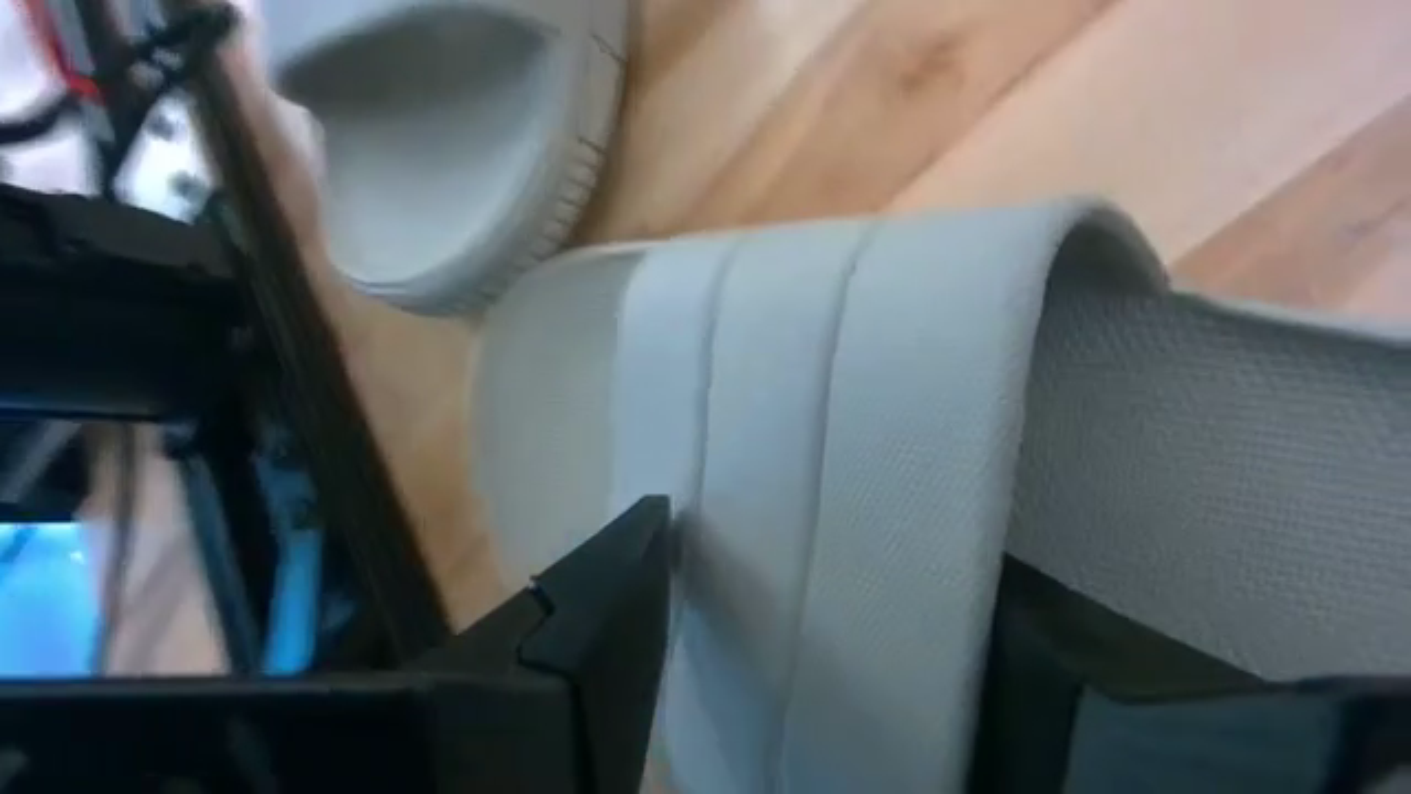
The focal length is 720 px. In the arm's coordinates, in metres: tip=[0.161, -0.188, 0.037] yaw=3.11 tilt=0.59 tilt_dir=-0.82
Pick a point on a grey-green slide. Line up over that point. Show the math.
Grey-green slide: at (838, 486)
Spot straight below the gripper: (777, 528)
Gap right in the image ≈ 0.016 m
Gap up in the image ≈ 0.009 m
Image right, in the arm's axes = (cos(yaw), sin(yaw)) = (cos(3.11), sin(3.11)) = (-1.000, 0.032)
Image up, in the arm's axes = (-sin(yaw), cos(yaw)) = (-0.032, -1.000)
Move = gap right × image right + gap up × image up = 0.016 × (-1.000, 0.032) + 0.009 × (-0.032, -1.000) = (-0.016, -0.008) m
Goal = tip + move = (0.161, -0.188) + (-0.016, -0.008) = (0.145, -0.196) m
Length of the move = √((-0.016)² + (-0.008)²) = 0.018 m
Already lined up (within 0.02 m)? 0.018 < 0.02, so yes
